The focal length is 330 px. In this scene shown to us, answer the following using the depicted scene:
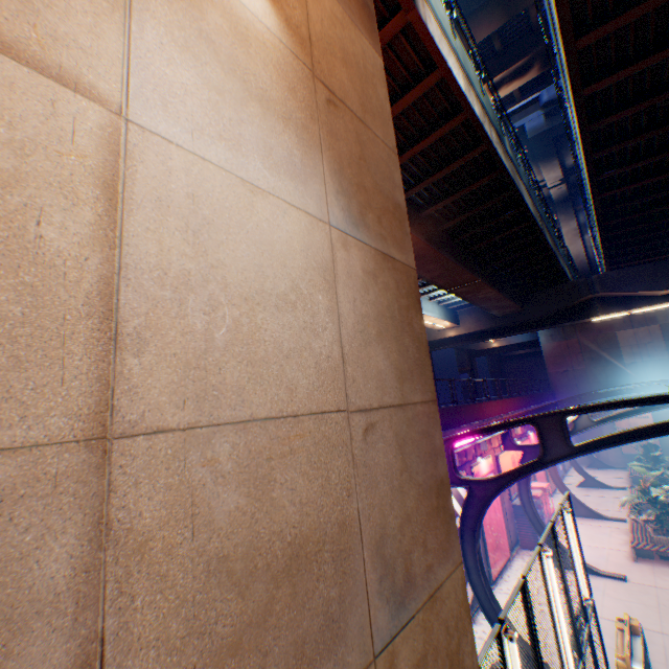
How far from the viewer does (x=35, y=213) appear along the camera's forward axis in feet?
4.17

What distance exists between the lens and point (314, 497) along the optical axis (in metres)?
2.00

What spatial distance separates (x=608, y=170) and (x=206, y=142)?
16646mm

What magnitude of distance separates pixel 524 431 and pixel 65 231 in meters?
25.9

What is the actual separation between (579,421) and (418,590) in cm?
1541

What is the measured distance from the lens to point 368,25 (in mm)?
4387

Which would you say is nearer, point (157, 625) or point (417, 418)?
point (157, 625)

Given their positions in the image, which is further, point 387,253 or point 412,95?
point 412,95

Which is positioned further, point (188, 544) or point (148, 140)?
point (148, 140)

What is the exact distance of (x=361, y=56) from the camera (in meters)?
3.98

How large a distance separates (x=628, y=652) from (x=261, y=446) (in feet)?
38.2

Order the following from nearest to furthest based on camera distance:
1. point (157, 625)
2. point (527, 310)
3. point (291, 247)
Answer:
point (157, 625), point (291, 247), point (527, 310)

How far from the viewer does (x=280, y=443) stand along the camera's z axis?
6.24ft

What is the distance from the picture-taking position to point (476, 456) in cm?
1514

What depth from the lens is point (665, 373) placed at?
2909 cm

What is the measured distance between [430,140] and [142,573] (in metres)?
11.9

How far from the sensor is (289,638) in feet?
5.53

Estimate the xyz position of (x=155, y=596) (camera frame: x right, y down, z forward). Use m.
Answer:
(-0.70, 1.02, 1.30)

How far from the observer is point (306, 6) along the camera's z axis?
10.6 feet

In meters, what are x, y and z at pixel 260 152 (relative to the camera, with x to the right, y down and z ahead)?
(-0.51, -1.25, 2.29)

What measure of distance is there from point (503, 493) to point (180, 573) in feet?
63.2

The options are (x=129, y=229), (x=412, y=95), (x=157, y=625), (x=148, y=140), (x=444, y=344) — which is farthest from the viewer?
(x=444, y=344)

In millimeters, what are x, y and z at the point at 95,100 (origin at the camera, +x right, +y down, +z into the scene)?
(-1092, -1068, 1529)
